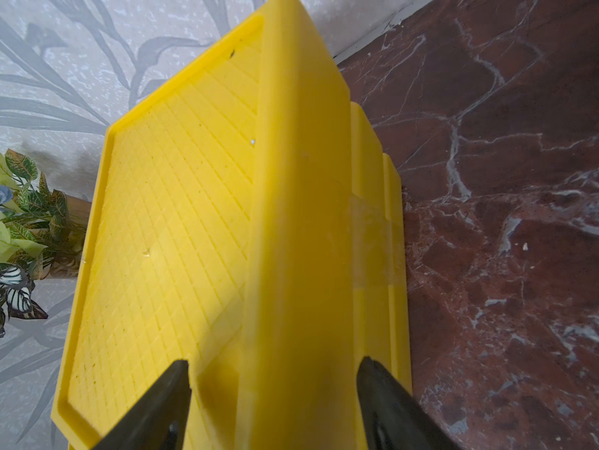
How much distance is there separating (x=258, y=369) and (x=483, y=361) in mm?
234

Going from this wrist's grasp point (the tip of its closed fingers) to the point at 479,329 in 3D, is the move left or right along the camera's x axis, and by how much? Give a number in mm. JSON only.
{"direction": "right", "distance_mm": 163}

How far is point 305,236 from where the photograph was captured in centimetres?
10.1

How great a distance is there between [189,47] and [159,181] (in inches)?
12.23

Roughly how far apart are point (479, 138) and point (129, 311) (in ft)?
1.057

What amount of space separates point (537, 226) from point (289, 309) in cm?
24.5

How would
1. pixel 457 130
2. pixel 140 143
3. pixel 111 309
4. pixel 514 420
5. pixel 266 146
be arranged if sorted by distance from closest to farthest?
pixel 266 146 → pixel 111 309 → pixel 140 143 → pixel 514 420 → pixel 457 130

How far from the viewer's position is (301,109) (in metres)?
0.105

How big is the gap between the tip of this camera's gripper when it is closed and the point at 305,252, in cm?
4.3

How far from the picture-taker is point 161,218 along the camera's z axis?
133 millimetres

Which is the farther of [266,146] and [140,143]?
[140,143]

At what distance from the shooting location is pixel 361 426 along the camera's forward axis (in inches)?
5.03

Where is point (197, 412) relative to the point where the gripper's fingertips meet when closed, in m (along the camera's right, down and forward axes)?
(-0.031, 0.017, 0.000)

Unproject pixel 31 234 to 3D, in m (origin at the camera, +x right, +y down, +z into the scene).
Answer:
(-0.438, 0.014, 0.366)

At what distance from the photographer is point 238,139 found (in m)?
0.112

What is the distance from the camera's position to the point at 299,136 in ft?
0.335

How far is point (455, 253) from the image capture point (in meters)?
0.254

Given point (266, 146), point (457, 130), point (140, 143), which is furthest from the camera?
point (457, 130)

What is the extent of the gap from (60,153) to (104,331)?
1.790ft

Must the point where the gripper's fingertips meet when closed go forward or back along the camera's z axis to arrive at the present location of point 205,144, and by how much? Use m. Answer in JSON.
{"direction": "forward", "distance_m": 0.030}

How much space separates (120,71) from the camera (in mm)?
359

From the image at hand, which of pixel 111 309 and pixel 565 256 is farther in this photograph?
pixel 565 256

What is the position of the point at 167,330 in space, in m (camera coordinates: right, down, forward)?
(-0.063, 0.046, 0.113)

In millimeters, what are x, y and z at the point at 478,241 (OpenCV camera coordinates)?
(160, 14, 248)

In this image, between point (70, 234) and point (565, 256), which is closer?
point (565, 256)

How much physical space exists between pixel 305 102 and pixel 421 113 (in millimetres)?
237

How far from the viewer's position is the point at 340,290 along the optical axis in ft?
0.413
